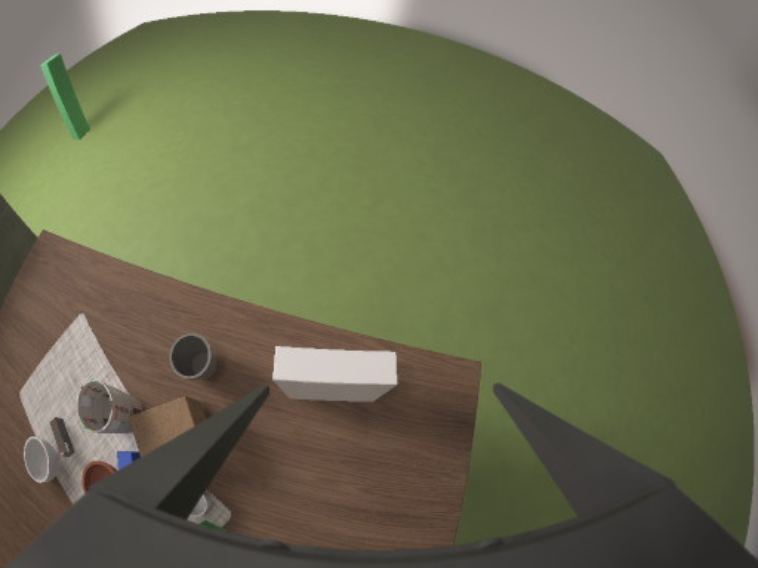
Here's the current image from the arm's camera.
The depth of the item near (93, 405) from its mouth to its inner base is 7 cm.
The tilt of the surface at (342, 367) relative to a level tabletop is 0°.
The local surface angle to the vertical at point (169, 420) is 90°.
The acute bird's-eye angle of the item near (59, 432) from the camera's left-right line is 50°.
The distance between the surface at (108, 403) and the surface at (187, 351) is 14 cm.
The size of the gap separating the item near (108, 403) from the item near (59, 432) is 10 cm.
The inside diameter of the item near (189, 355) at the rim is 5 cm.
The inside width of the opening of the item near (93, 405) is 5 cm.
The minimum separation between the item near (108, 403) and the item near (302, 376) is 19 cm.
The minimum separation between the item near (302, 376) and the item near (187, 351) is 9 cm.
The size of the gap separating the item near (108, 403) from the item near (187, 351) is 8 cm.
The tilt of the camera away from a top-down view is 30°.
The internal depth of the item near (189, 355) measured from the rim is 4 cm.
